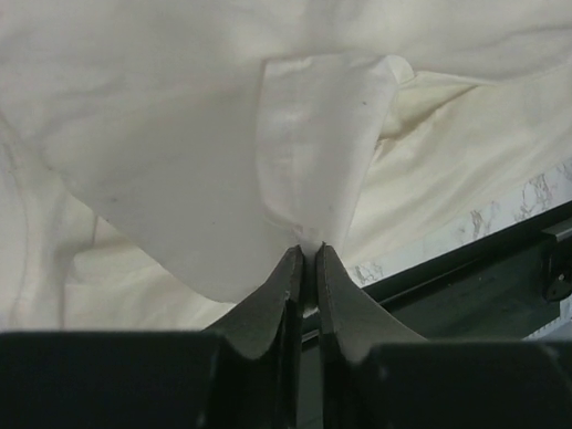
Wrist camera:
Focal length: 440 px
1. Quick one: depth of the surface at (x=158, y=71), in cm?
27.0 cm
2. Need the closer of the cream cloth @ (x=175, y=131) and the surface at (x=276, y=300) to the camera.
the surface at (x=276, y=300)
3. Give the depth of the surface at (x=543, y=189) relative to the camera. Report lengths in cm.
46.8 cm
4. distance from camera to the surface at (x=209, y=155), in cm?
27.8 cm
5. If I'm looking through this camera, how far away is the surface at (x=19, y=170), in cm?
25.1 cm
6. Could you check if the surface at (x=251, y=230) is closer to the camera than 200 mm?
no
